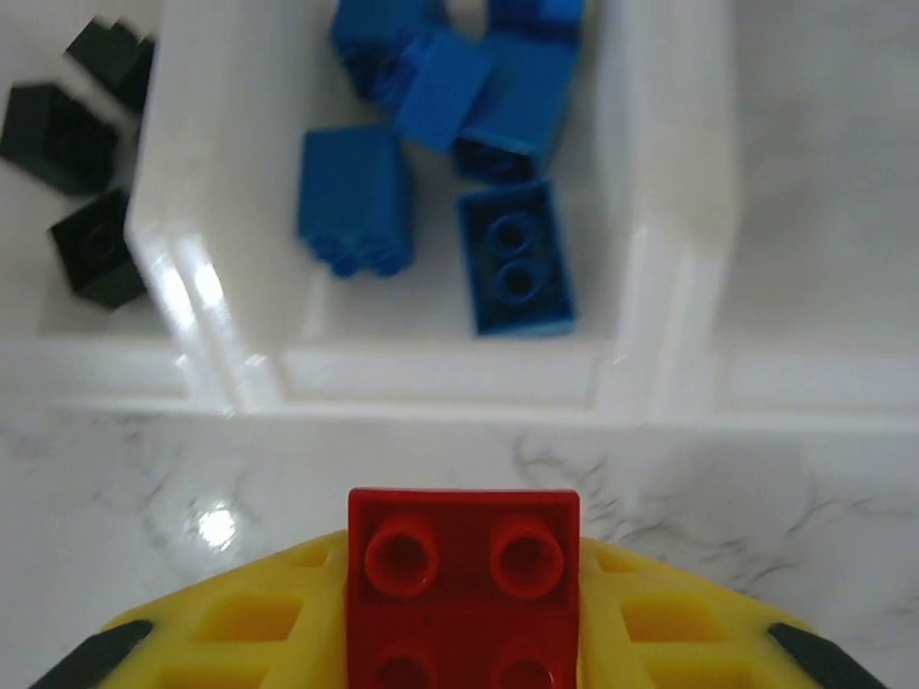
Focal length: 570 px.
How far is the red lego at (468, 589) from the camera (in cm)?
7.2
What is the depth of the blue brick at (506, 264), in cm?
18.0
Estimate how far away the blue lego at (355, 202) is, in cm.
19.1
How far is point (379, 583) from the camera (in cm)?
7.1
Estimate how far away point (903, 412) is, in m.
0.144
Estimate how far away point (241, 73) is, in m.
0.148
